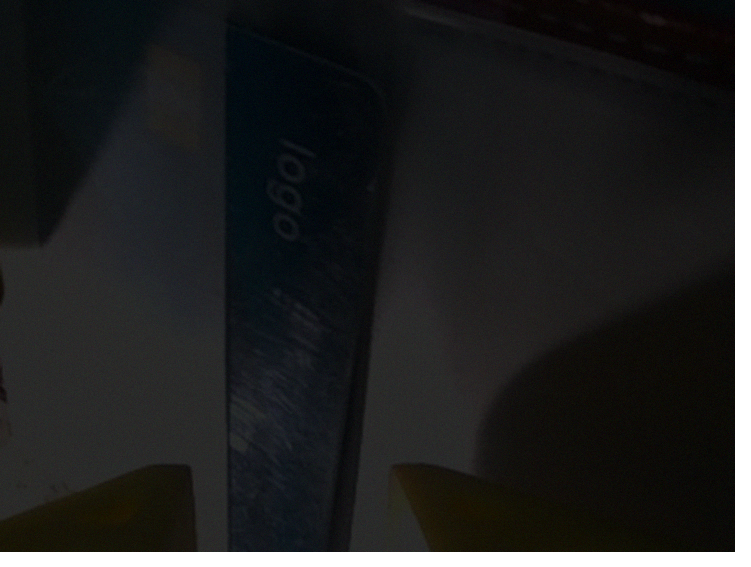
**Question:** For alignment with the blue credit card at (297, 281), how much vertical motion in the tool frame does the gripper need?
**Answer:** Up 1.6 cm.

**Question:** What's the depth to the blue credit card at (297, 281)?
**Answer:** 10.2 cm.

